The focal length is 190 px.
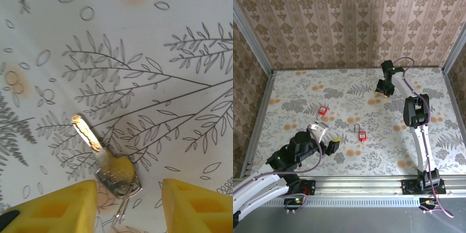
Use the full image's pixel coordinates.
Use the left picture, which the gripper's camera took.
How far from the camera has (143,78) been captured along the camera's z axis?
0.279 ft

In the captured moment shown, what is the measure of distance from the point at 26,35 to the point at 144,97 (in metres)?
0.07

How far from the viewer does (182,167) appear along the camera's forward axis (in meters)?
0.09

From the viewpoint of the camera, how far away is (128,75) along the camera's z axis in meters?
0.09

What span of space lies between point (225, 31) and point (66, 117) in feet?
0.28

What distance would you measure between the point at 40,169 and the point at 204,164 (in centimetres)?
9.7

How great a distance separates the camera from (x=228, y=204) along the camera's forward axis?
0.209 ft

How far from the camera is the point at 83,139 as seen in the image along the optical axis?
0.344 ft

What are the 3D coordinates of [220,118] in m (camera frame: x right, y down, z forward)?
(0.045, 0.001, 0.079)

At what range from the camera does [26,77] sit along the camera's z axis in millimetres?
105

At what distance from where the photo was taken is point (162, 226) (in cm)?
10.5

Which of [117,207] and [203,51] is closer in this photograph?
[203,51]

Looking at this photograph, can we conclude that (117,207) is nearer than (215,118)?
No

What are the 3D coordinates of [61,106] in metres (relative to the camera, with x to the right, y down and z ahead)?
(-0.029, -0.006, 0.103)

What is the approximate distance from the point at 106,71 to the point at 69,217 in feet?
0.20

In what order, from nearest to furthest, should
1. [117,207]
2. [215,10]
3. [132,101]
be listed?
1. [215,10]
2. [132,101]
3. [117,207]

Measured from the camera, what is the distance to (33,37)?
9.7 centimetres
